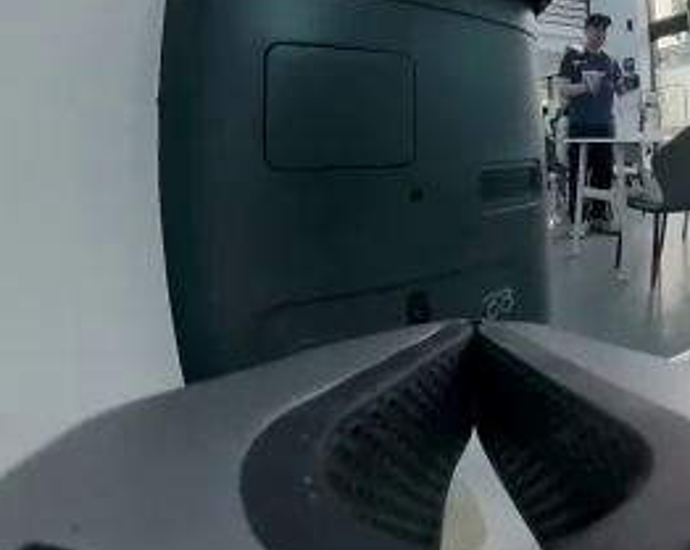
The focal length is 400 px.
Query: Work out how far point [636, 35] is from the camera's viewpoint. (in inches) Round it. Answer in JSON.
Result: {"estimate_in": 168}
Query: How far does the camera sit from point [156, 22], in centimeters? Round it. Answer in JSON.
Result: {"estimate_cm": 26}
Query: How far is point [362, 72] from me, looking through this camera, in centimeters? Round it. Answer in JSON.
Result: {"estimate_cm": 37}
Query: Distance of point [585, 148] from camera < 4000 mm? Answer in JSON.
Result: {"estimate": true}
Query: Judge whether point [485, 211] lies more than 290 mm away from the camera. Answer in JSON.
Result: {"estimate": true}
